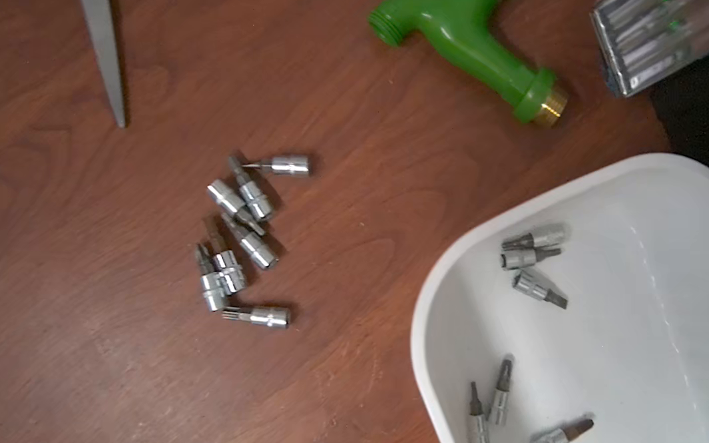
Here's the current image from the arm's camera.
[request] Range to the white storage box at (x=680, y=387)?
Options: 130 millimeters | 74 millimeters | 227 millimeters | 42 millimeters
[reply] 227 millimeters
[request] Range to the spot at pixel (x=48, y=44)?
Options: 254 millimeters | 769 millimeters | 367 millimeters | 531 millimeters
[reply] 254 millimeters
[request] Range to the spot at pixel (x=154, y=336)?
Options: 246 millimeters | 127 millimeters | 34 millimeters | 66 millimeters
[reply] 246 millimeters
